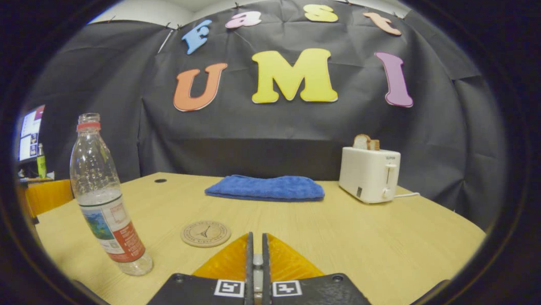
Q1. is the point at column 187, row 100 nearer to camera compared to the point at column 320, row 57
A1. no

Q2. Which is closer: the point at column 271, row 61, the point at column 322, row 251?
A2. the point at column 322, row 251

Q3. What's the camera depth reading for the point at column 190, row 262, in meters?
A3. 0.164 metres

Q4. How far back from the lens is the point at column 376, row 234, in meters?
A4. 0.242 metres

